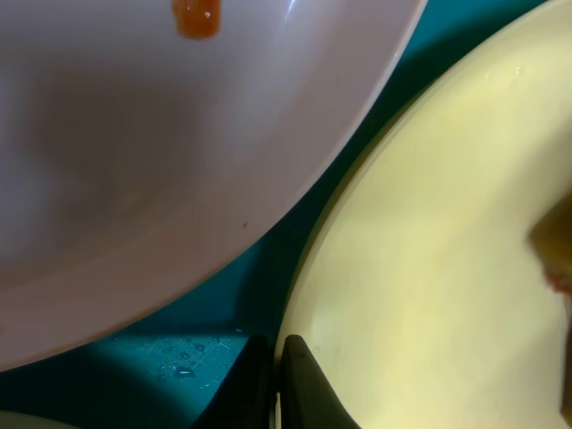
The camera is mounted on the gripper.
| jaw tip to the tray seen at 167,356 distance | 1.1 inches. |
